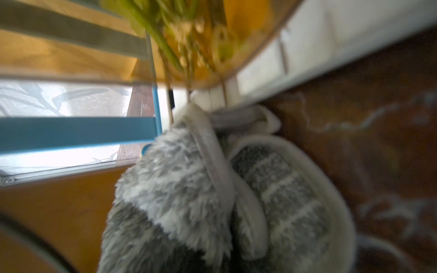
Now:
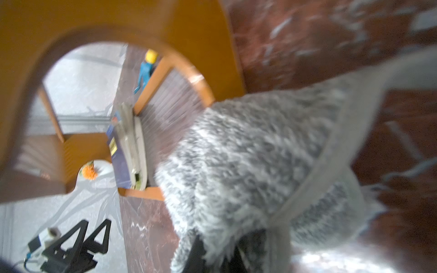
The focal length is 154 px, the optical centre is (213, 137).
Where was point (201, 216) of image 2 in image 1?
moved
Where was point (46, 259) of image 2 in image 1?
out of view
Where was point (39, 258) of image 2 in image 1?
out of view
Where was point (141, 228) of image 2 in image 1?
out of view
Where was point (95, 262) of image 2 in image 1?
out of view
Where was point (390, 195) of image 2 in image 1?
moved
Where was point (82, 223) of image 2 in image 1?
out of view
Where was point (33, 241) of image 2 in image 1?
out of view
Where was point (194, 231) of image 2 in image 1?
moved
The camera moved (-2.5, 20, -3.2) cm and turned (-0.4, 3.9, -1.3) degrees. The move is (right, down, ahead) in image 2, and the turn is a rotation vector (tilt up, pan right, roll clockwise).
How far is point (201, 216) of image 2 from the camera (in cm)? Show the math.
Match in image 1: it moved, so can't triangulate
Estimated depth ≈ 7.1 cm
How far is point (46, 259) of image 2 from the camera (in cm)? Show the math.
Match in image 1: out of view, so can't triangulate
Estimated depth ≈ 32.1 cm
